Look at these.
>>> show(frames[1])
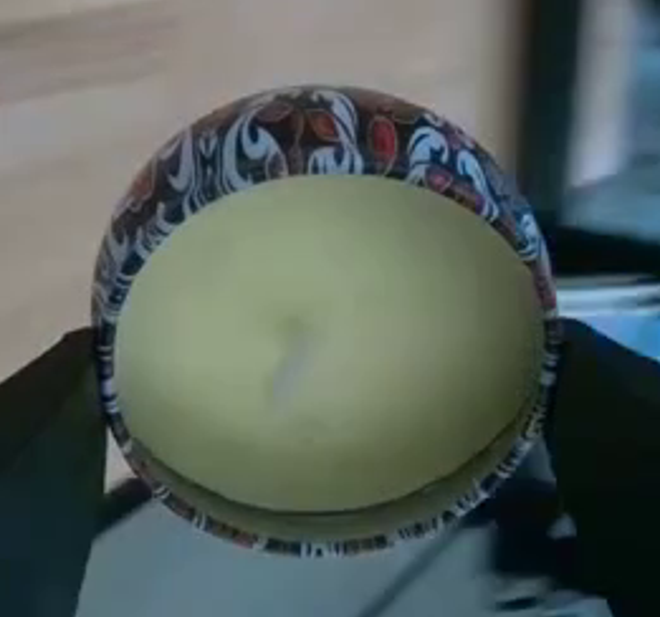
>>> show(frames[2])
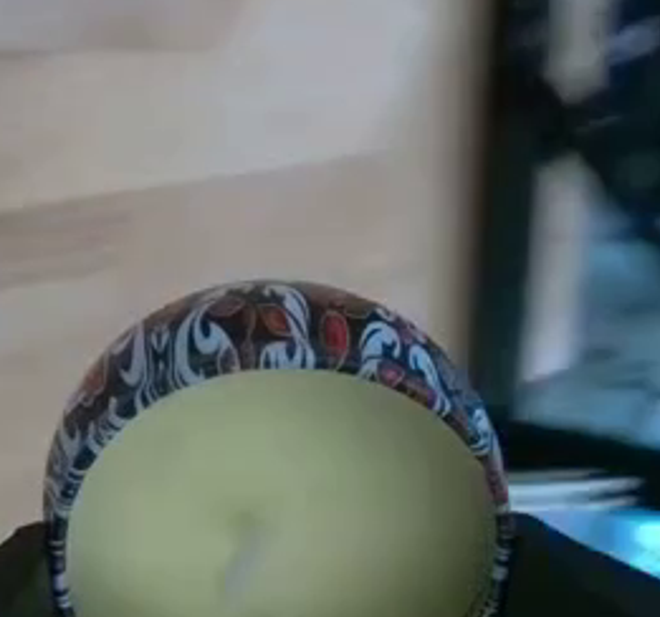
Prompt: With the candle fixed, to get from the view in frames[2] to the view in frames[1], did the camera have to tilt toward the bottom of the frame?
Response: Yes.

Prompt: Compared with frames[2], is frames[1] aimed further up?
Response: No.

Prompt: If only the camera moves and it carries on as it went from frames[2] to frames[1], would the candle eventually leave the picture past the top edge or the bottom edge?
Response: The top edge.

